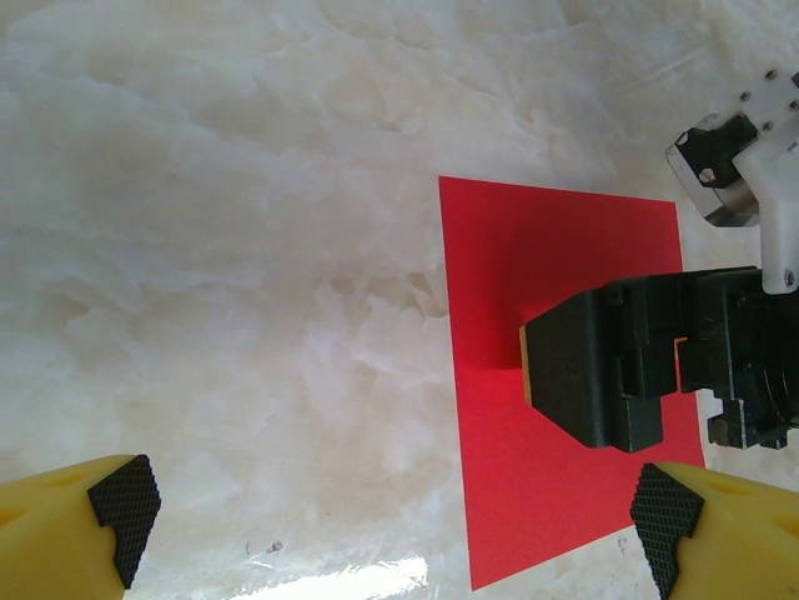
- The sheet @ (549, 250) left of the gripper? True or false?
- False.
- Distance the end effector must still advance to draw level with the sheet @ (549, 250)? No need to be exact.
- 18 centimetres forward.
